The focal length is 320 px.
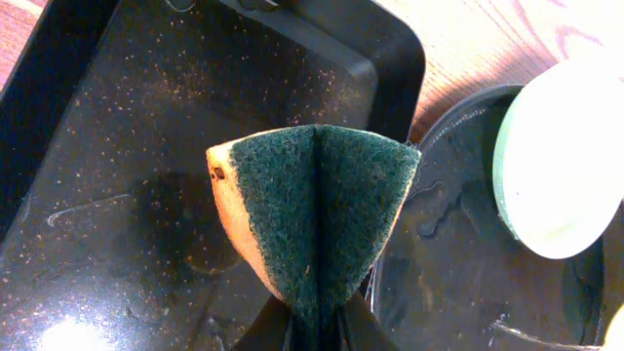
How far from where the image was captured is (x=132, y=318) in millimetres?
167

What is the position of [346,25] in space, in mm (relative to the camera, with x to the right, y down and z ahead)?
(22, -103, 216)

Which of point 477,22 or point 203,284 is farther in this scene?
point 477,22

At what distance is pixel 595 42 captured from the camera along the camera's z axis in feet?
1.295

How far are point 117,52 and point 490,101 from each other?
292 mm

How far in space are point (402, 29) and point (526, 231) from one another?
226 mm

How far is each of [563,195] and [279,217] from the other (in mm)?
365

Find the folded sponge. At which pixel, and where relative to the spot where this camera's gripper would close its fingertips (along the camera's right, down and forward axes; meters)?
[312, 204], offset (0.000, -0.027, -0.019)

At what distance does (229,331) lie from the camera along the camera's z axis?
189mm

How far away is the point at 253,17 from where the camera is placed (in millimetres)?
203

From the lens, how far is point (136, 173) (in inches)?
6.74

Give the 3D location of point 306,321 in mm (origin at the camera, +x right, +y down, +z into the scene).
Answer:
(-2, 31, 68)

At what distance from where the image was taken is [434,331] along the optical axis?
258mm

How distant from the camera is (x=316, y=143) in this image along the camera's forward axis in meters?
0.080

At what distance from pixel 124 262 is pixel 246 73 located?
129 millimetres

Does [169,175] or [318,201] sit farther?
[169,175]

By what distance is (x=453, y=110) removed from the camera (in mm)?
258

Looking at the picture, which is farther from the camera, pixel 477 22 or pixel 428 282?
pixel 477 22
